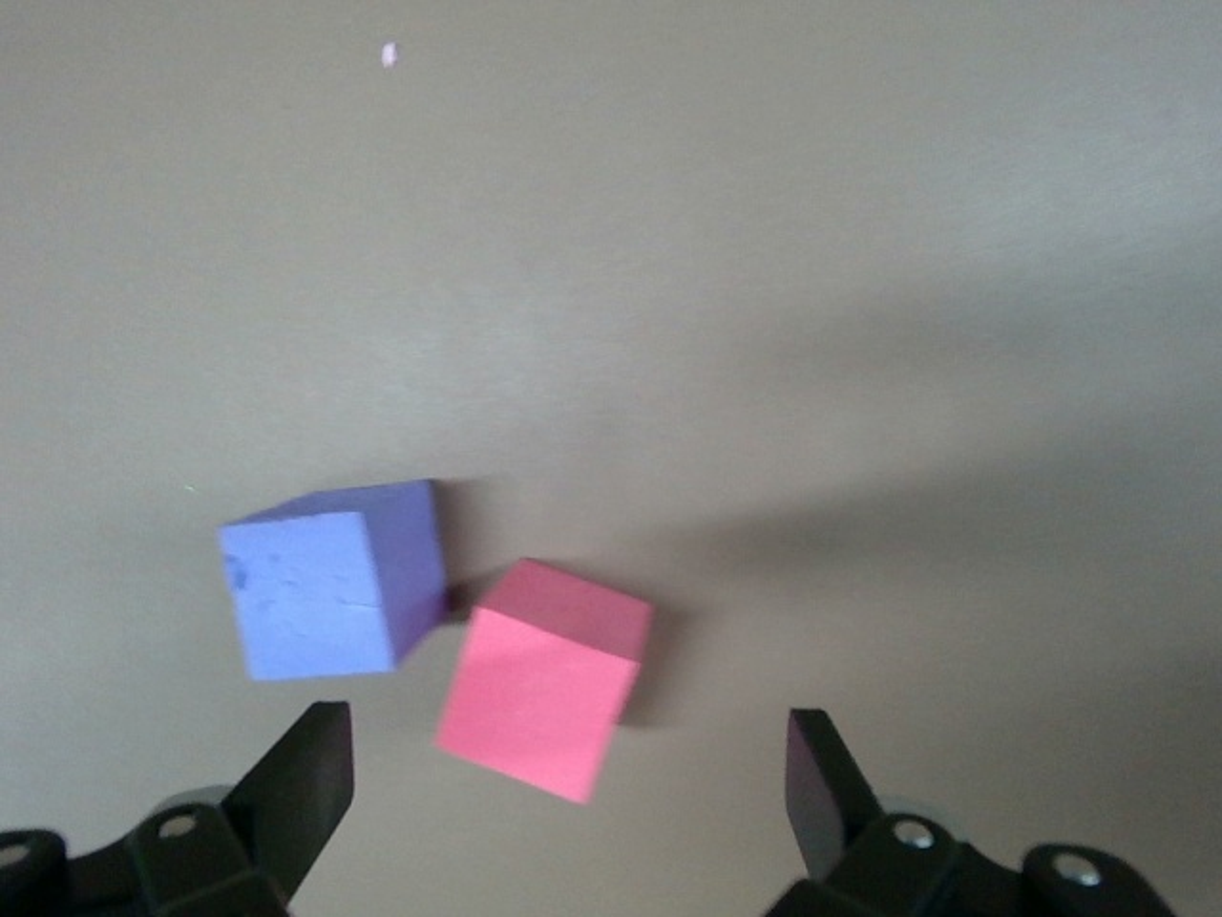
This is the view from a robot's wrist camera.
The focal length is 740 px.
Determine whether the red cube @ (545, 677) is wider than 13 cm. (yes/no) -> No.
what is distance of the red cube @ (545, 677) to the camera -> Around 26.2 cm.
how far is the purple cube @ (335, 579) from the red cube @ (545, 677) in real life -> Around 8.4 cm.
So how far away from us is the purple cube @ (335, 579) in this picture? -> Around 26.7 cm.
